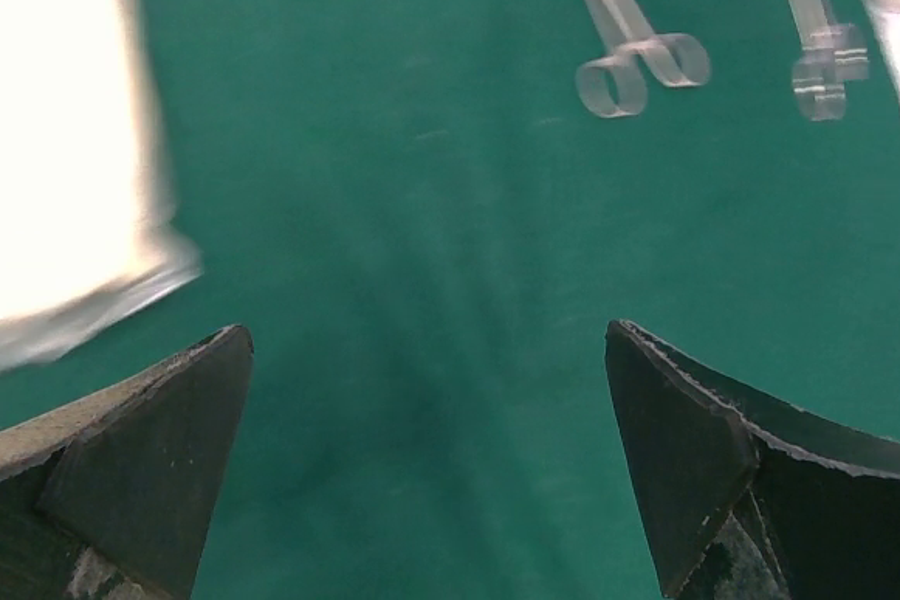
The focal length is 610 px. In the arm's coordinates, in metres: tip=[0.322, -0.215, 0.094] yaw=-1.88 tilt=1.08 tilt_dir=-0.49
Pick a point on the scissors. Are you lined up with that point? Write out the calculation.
Scissors: at (835, 58)
Where the gripper would land, going straight down: (367, 342)
Gap right in the image ≈ 0.260 m
Gap up in the image ≈ 0.159 m
Image right, in the arm's axes = (cos(yaw), sin(yaw)) = (cos(-1.88), sin(-1.88)) = (-0.304, -0.953)
Image up, in the arm's axes = (-sin(yaw), cos(yaw)) = (0.953, -0.304)
Move = gap right · image right + gap up · image up = 0.260 · (-0.304, -0.953) + 0.159 · (0.953, -0.304) = (0.072, -0.296) m
New position = tip + move = (0.322, -0.215) + (0.072, -0.296) = (0.394, -0.511) m
Length of the move = √(0.072² + (-0.296)²) = 0.305 m
Lined up (within 0.02 m)? 0.305 ≥ 0.02, so no
